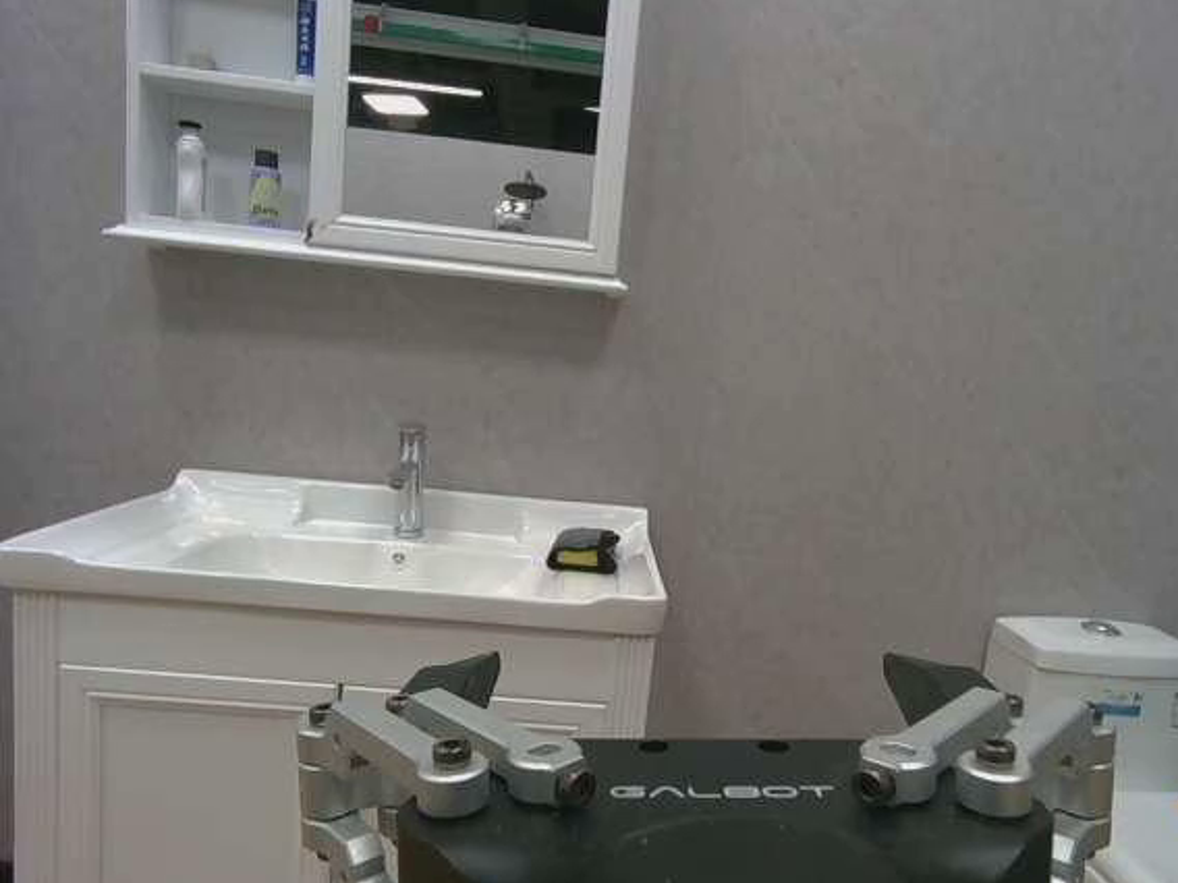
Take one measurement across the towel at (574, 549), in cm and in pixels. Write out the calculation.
Physical span ≈ 9.7 cm
Edges: (551, 547), (615, 553)
Span in pixels = √((615 − 551)² + (553 − 547)²) = 64 px
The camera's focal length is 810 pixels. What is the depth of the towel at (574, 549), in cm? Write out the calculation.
Distance = focal length × physical span ÷ span in pixels = 810 × 9.7 ÷ 64 = 122.8 cm
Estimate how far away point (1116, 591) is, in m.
1.528
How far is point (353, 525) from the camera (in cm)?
137.1
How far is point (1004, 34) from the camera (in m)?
1.365
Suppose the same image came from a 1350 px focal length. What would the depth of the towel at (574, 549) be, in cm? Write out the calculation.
Distance = focal length × physical span ÷ span in pixels = 1350 × 9.7 ÷ 64 = 204.6 cm
